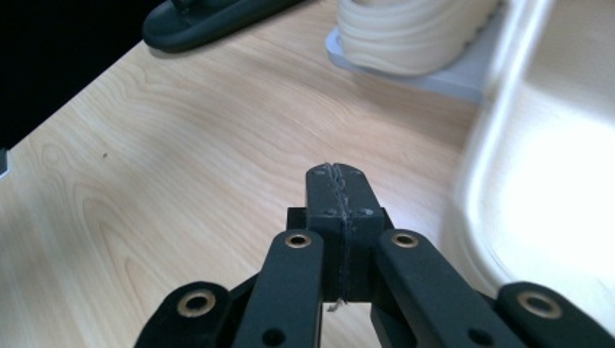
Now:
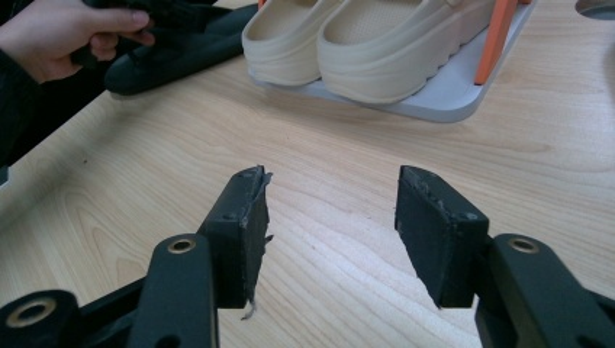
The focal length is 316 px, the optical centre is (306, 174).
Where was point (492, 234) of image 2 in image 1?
out of view
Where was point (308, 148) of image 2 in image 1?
[441, 174]
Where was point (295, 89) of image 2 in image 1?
[402, 78]
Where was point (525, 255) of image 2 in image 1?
on the gripper
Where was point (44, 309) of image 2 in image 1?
on the gripper
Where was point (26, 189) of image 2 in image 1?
[31, 185]
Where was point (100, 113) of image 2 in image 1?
[119, 88]
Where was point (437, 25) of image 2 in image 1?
out of view
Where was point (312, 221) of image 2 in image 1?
hidden
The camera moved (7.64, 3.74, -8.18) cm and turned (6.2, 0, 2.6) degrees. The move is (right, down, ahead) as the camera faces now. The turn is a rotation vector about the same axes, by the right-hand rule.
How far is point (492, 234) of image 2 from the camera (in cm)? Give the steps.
In image 1: out of view, so can't triangulate
Depth ≈ 17.3 cm
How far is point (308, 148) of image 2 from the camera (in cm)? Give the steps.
In image 1: (441, 174)
Lens distortion: small
Without the rotation = (441, 174) rotated by (-6.2, 0, -2.6) degrees = (442, 202)
Disparity in x = 442 - 308 = 134 px
Pixels from centre = 442 - 306 = 136 px
Depth = (focal length · move right - pixels from centre · move ahead) / disparity = (316 · 7.64 - 136 · (-8.18)) / 134 = (2414.24 - (-1112.48)) / 134 = 3526.72 / 134 = 26.3 cm
